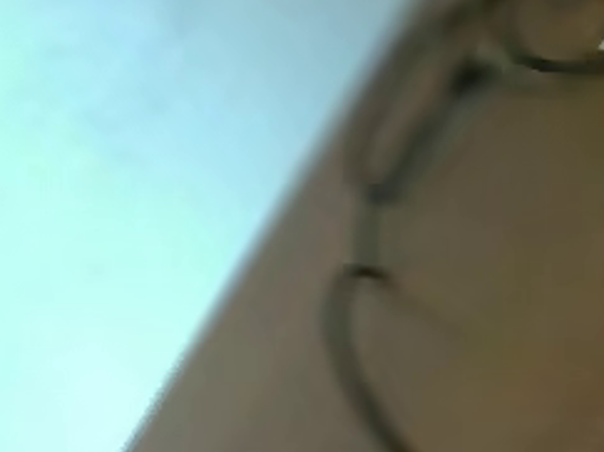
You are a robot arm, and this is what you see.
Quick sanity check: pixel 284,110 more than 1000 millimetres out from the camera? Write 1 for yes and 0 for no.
0
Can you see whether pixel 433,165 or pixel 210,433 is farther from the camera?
Pixel 210,433
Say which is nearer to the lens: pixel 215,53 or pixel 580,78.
Pixel 580,78
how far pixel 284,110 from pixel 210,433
243 millimetres
